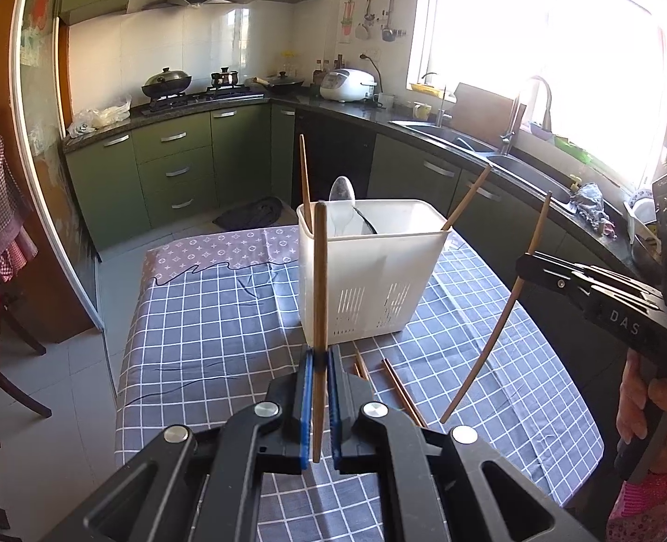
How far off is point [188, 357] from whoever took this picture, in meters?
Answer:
Somewhere near 0.298 meters.
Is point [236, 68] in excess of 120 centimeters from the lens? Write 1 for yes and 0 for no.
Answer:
1
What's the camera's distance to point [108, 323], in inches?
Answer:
Around 42.7 inches.
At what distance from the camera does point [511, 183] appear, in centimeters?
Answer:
I'd estimate 72.8 centimeters.
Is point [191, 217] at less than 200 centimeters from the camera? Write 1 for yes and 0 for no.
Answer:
1
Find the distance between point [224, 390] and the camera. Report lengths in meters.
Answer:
The camera is 0.275 meters from point [224, 390].
